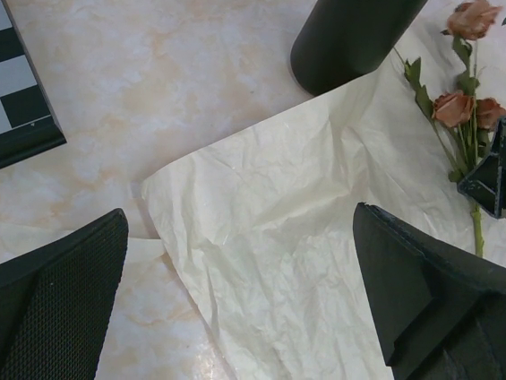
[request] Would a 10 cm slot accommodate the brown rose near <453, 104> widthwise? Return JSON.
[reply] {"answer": true}
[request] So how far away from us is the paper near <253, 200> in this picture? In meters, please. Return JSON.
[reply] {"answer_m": 0.392}
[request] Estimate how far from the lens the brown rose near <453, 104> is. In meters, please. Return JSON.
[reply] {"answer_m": 0.445}
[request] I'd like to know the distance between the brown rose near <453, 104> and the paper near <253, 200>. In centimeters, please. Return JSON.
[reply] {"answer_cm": 26.1}
